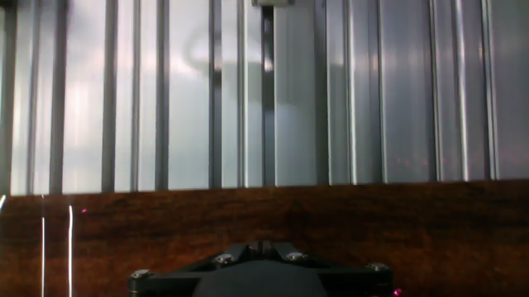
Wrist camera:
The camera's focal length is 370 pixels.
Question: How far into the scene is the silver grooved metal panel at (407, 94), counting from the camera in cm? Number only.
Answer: 27.5

